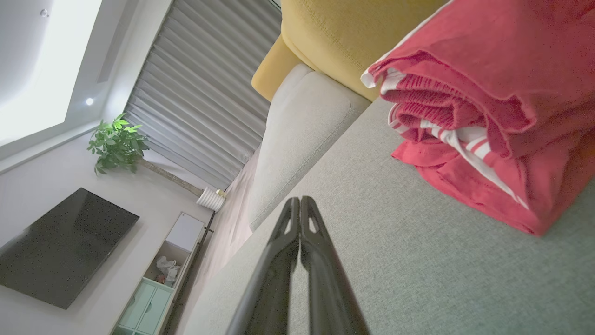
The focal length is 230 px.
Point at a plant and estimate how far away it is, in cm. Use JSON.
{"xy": [116, 144], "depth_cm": 305.2}
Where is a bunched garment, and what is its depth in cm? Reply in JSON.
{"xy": [493, 117], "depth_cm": 11.7}
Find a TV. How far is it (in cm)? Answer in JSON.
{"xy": [60, 246], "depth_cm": 210.3}
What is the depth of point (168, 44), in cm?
326.9
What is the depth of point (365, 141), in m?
0.345
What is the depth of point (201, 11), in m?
3.095
